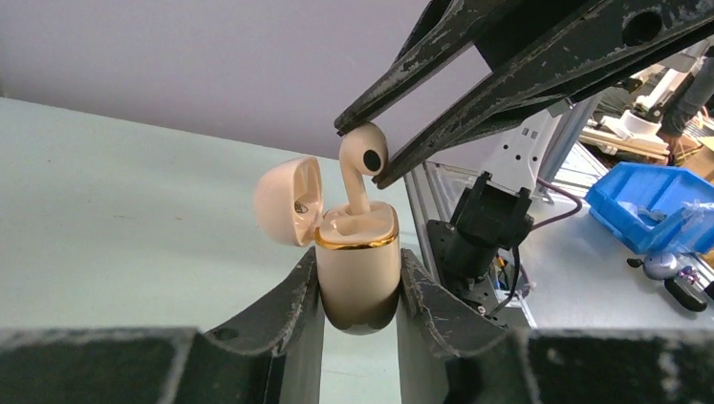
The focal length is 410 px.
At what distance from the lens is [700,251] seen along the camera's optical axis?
2.531ft

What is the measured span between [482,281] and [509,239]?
96 mm

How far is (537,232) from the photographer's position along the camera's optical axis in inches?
27.71

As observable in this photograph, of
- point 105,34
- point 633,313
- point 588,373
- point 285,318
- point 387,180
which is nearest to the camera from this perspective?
point 588,373

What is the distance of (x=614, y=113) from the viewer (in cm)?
129.7

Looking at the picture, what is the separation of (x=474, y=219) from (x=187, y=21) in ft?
1.779

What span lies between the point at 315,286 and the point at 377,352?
0.352 m

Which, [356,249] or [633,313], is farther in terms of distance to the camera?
[633,313]

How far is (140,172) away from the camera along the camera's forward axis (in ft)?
1.934

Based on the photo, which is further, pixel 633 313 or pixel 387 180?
pixel 633 313

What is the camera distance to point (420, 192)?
72.3 cm

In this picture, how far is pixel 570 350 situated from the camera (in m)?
0.032

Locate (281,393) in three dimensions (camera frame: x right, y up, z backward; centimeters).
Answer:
(-1.2, -2.9, -6.3)

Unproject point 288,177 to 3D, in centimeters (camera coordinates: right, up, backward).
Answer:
(-1.8, 0.6, -10.8)

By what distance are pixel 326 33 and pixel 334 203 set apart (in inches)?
11.19

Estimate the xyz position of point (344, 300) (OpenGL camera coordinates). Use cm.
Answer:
(-0.3, -2.5, -10.4)

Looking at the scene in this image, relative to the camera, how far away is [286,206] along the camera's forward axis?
10.2cm

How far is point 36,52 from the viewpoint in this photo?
2.229ft

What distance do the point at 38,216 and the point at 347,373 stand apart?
1.297ft

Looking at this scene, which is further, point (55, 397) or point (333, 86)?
point (333, 86)

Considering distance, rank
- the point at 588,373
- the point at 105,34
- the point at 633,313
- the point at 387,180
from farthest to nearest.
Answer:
the point at 105,34 → the point at 633,313 → the point at 387,180 → the point at 588,373

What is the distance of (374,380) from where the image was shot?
15.88 inches

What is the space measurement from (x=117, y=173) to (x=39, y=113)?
21.0 cm
